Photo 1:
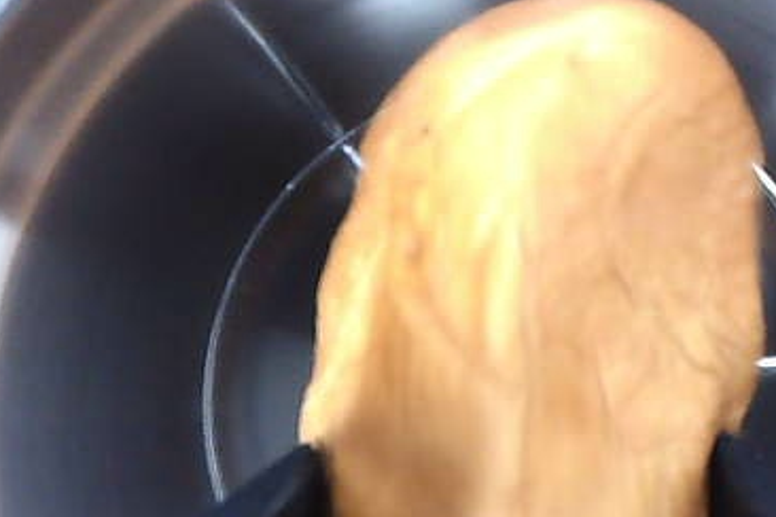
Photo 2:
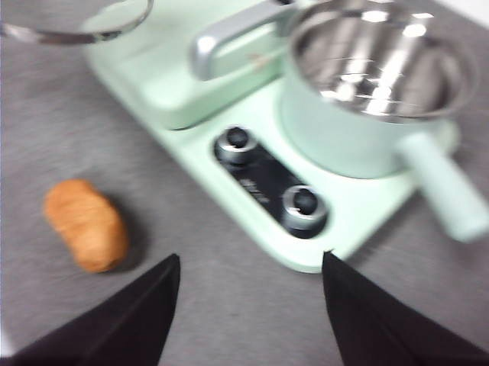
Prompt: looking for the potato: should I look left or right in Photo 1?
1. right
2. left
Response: 1

